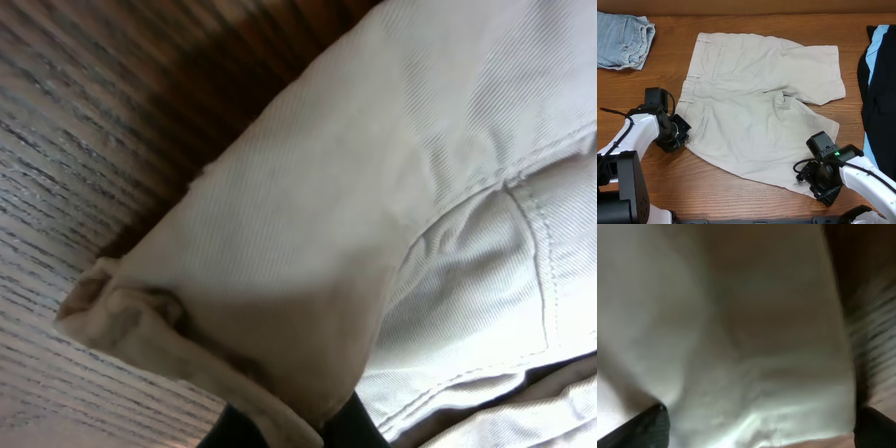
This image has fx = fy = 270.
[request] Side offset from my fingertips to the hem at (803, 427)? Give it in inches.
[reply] 0.6 inches right.
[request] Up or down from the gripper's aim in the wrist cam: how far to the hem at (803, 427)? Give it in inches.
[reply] 0.3 inches down.
